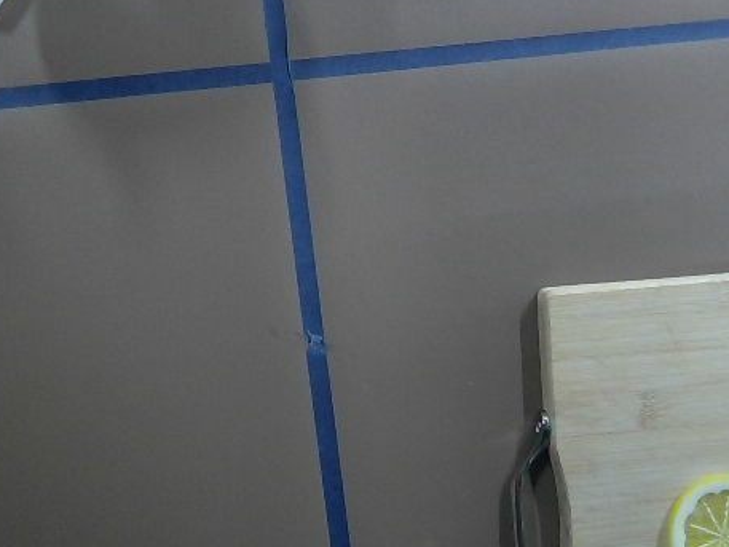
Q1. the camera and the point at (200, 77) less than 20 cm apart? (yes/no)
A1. No

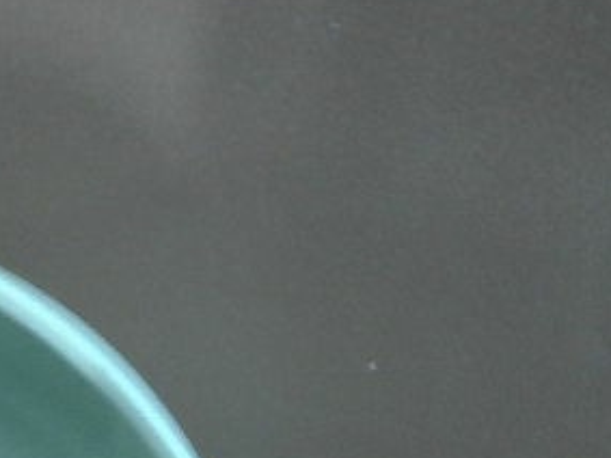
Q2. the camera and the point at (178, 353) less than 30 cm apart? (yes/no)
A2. Yes

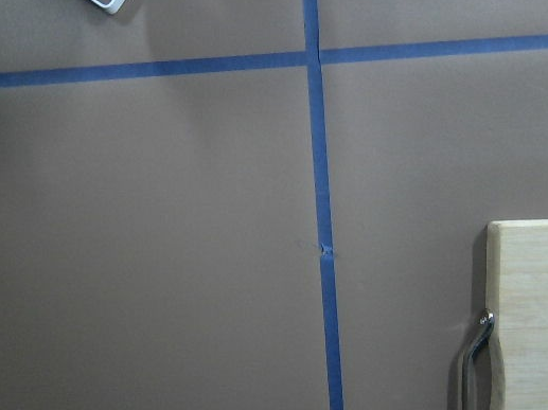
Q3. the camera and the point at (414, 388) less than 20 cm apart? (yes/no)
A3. No

